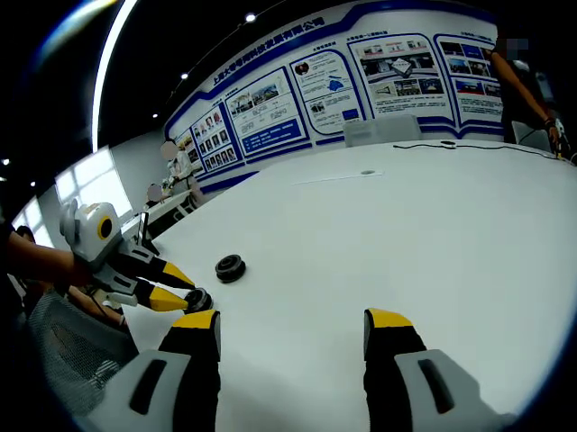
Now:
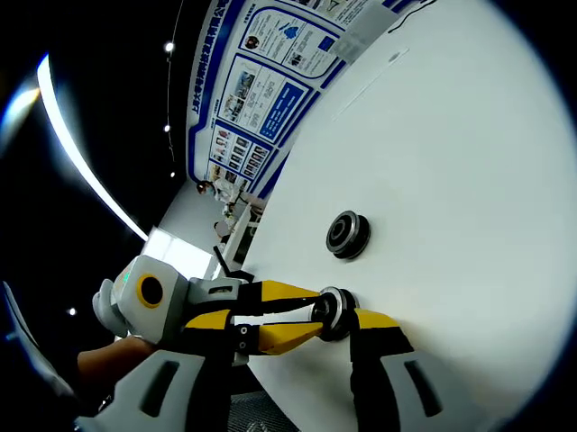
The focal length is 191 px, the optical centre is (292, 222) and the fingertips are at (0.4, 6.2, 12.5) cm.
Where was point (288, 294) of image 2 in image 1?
[178, 276]
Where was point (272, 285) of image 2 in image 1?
[172, 267]
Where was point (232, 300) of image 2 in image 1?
[145, 262]
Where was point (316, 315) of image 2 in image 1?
[188, 297]
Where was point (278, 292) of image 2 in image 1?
[173, 271]
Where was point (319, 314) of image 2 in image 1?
[189, 298]
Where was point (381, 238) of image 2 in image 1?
[245, 282]
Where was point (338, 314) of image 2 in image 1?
[198, 302]
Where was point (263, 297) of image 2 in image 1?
[164, 270]
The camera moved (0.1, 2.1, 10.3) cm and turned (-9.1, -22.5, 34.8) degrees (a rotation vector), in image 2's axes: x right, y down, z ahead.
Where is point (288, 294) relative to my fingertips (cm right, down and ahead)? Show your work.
In image 1: (178, 276)
Lens distortion: too large to triangulate
Estimated depth ~ 14.2 cm
Right of the camera ~ -0.3 cm
Down from the camera ~ 5.6 cm
Offset = (right, down, depth) - fingertips = (-0.3, 5.6, 14.2) - (0.4, 6.2, 12.5) = (-0.7, -0.6, 1.7) cm
Would the fingertips close on that exact spot? no
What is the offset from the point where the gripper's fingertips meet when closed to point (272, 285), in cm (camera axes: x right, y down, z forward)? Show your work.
In image 1: (172, 267)
Lens distortion: too large to triangulate
Estimated depth ~ 15.0 cm
Right of the camera ~ -1.6 cm
Down from the camera ~ 5.2 cm
Offset = (right, down, depth) - fingertips = (-1.6, 5.2, 15.0) - (0.4, 6.2, 12.5) = (-2.0, -1.0, 2.5) cm
Would the fingertips close on that exact spot? no
